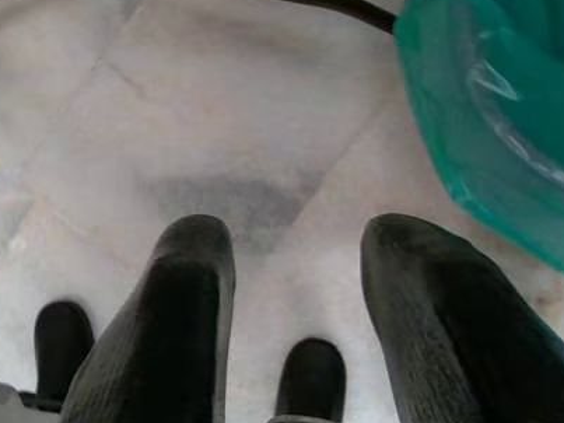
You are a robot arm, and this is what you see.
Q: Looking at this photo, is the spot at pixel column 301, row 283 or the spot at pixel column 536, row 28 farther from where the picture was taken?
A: spot at pixel column 301, row 283
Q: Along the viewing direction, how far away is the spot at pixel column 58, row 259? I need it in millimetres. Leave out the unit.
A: 665
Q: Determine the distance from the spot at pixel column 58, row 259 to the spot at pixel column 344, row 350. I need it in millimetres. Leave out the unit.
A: 356
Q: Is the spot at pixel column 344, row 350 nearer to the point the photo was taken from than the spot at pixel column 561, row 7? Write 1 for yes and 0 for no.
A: 0
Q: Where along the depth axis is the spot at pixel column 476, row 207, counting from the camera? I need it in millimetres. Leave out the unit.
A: 442
